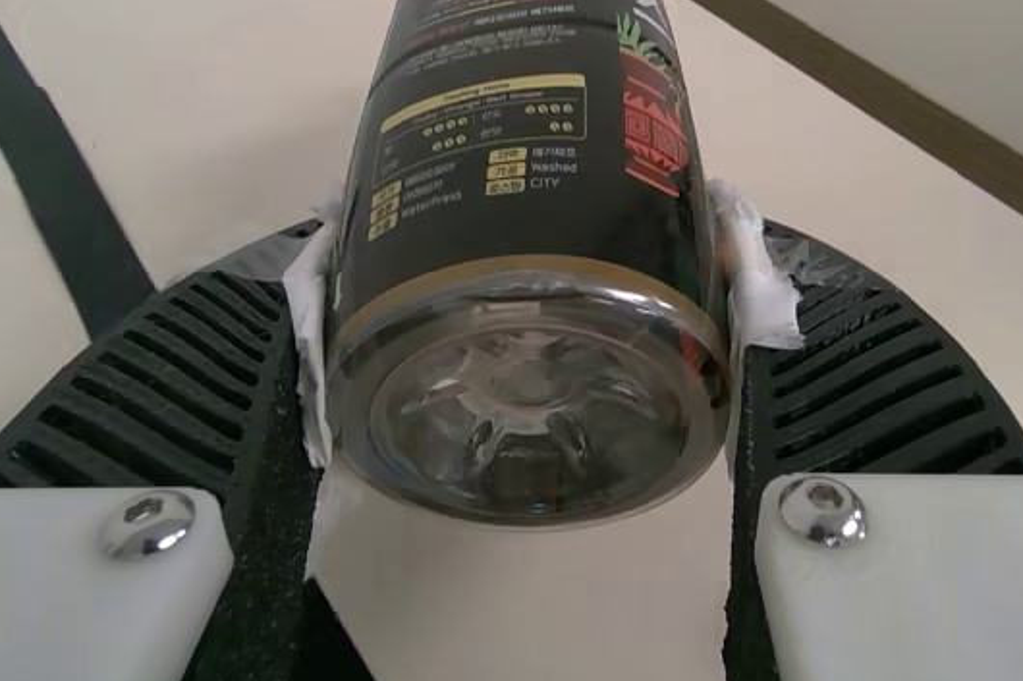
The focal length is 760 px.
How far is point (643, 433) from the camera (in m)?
0.11
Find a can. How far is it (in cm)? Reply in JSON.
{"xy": [529, 361], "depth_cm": 9.8}
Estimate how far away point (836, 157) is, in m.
0.32
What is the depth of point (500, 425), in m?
0.11
